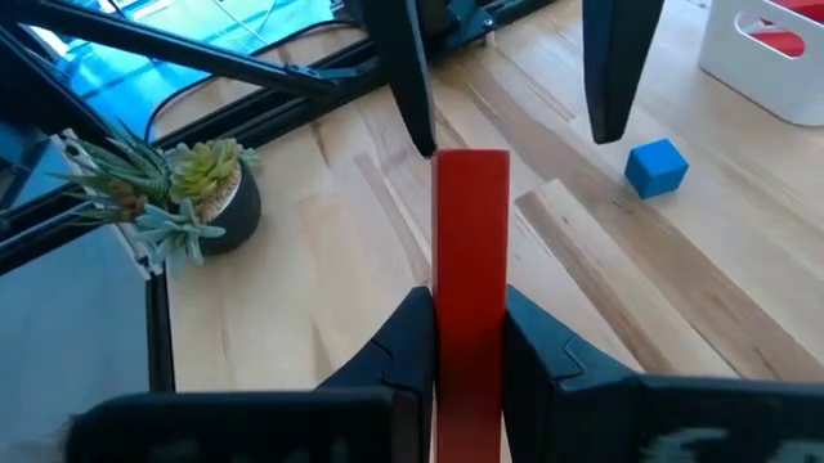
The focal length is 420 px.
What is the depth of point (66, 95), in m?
0.358
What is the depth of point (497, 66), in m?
0.461
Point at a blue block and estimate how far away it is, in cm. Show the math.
Pixel: (657, 165)
Opposite edges: (648, 145), (663, 191)
Span in the image = √((663 − 648)² + (191 − 145)²) = 48 px
Real span ≈ 3.8 cm
Distance = focal length × real span / span in the image = 420 × 3.8 / 48 = 33.2 cm
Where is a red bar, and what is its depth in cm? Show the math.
Pixel: (470, 171)
Opposite edges: (435, 306), (504, 306)
Span in the image = 504 − 435 = 69 px
Real span ≈ 1.5 cm
Distance = focal length × real span / span in the image = 420 × 1.5 / 69 = 9.1 cm
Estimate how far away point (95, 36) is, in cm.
33.8
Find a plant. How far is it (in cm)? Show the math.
Pixel: (173, 232)
Opposite edges: (152, 260), (193, 211)
Span in the image = √((193 − 152)² + (260 − 211)²) = 64 px
Real span ≈ 4.8 cm
Distance = focal length × real span / span in the image = 420 × 4.8 / 64 = 31.5 cm
